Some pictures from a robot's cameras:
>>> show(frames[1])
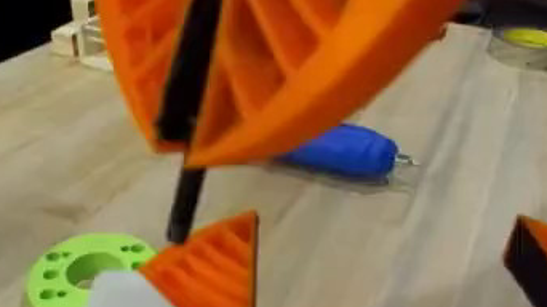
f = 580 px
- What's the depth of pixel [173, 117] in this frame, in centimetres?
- The camera is 12.8cm from pixel [173, 117].
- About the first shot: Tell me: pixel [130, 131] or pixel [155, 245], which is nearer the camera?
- That would be pixel [155, 245].
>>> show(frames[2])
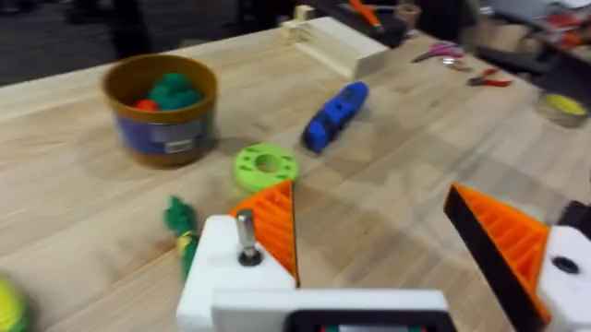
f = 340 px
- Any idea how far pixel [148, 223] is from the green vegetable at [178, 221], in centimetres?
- It comes to 4.6cm.
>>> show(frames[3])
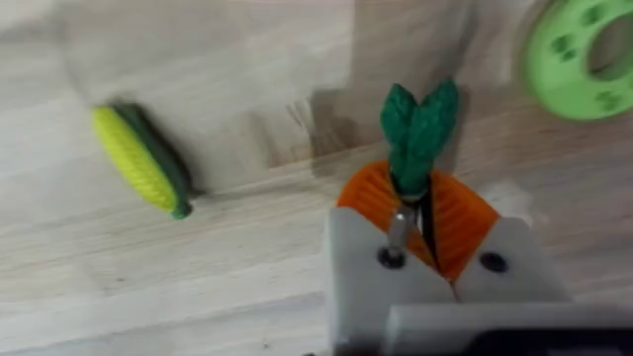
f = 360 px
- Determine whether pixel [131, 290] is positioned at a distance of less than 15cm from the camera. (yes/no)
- no
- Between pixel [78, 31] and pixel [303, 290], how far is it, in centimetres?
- I'd say 25.0cm.
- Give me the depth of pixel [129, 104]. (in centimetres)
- Around 25.0cm.
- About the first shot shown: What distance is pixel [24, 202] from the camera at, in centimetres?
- That's 47.8cm.
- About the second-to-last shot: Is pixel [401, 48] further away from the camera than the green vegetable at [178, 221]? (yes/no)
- yes
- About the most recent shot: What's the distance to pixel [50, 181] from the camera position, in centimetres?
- 28.2cm from the camera.
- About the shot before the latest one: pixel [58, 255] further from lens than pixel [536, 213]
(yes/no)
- no
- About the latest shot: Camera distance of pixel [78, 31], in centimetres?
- The camera is 23.2cm from pixel [78, 31].
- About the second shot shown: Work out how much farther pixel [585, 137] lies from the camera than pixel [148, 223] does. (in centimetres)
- Just about 29.2cm.
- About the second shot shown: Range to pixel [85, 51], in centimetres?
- I'd estimate 225.4cm.
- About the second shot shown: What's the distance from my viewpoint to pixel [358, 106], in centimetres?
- About 58.7cm.
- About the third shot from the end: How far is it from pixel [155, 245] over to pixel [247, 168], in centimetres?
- They're about 13.5cm apart.
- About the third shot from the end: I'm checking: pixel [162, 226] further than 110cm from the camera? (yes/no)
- no
